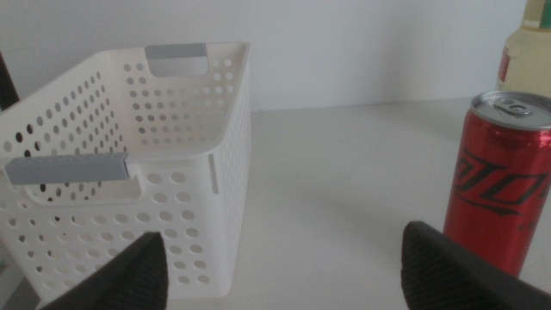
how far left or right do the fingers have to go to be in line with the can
12.1 cm to the right
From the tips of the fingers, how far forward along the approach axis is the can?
9.5 cm
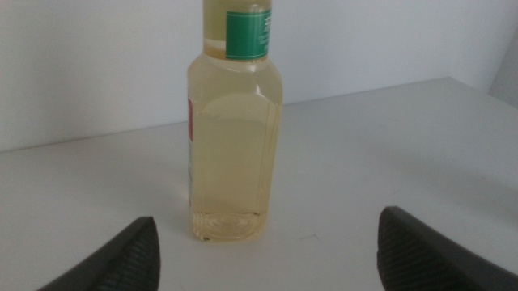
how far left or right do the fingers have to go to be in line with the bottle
1.9 cm to the left
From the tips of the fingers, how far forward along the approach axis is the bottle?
13.1 cm
